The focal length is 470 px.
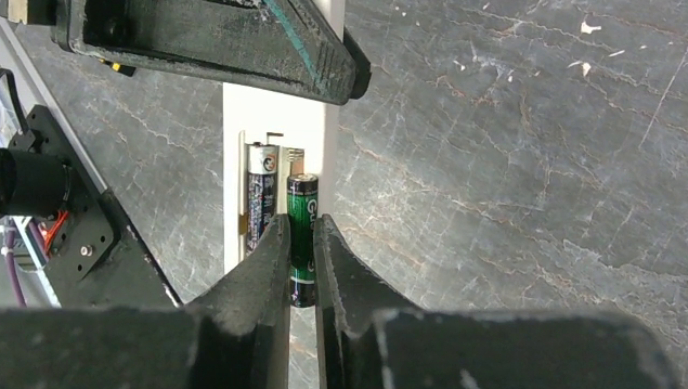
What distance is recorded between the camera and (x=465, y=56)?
0.316 metres

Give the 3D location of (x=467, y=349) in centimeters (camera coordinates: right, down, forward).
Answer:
(0.8, 1.1, 3.4)

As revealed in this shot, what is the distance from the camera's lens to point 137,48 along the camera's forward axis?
139 millimetres

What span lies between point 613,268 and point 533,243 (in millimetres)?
42

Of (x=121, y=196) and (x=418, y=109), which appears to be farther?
(x=121, y=196)

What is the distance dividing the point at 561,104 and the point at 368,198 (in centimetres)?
13.5

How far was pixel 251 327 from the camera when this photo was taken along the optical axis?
65 mm

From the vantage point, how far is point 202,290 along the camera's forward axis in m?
0.384

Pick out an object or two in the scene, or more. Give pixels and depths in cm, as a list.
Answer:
- green-and-black battery (303, 223): 14.4 cm

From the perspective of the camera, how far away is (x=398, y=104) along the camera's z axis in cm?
33.2

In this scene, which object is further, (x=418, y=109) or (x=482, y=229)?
(x=418, y=109)

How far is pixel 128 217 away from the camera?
0.426 meters

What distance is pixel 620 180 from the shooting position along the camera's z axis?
0.909ft

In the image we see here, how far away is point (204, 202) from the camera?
39.1 centimetres

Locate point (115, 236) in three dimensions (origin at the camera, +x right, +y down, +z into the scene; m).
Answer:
(-0.211, 0.039, 0.419)

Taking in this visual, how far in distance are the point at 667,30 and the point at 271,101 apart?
0.824 ft

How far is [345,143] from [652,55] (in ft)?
0.634

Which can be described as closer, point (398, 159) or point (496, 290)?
point (496, 290)
